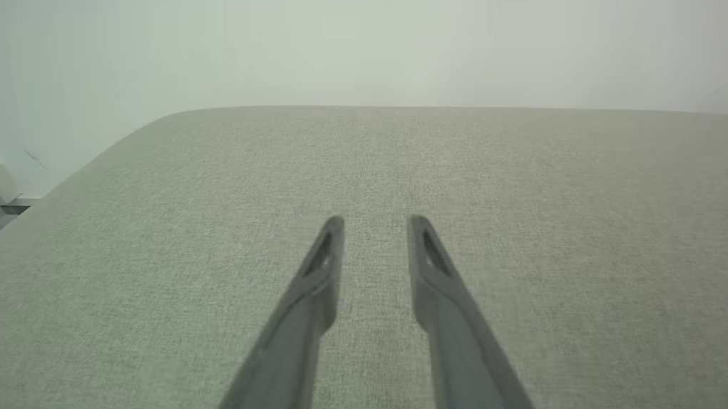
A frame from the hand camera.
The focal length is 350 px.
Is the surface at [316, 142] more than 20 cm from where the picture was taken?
yes
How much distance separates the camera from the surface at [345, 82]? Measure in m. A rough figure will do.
0.63 m
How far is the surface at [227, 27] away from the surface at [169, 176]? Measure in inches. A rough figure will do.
15 in
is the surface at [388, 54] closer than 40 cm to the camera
no
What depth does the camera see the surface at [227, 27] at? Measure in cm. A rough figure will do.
59 cm
